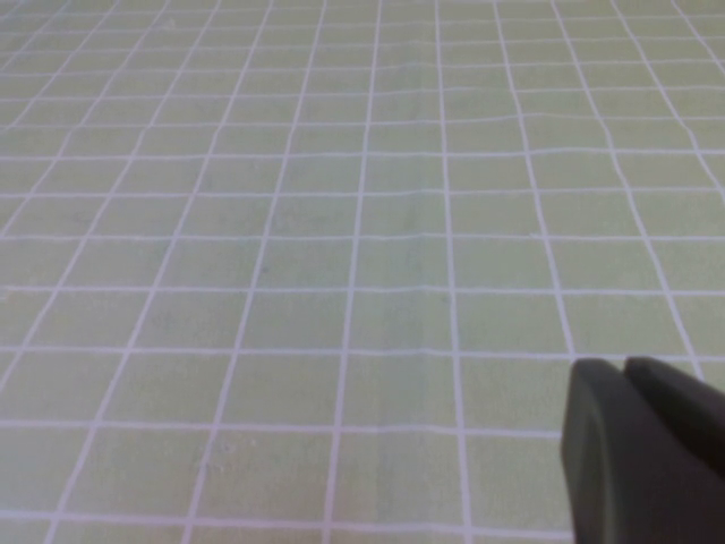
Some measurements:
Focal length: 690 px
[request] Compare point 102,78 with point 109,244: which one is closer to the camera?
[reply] point 109,244
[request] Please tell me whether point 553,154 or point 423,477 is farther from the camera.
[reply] point 553,154
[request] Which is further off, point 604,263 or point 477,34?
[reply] point 477,34
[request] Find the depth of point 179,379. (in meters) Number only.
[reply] 0.300
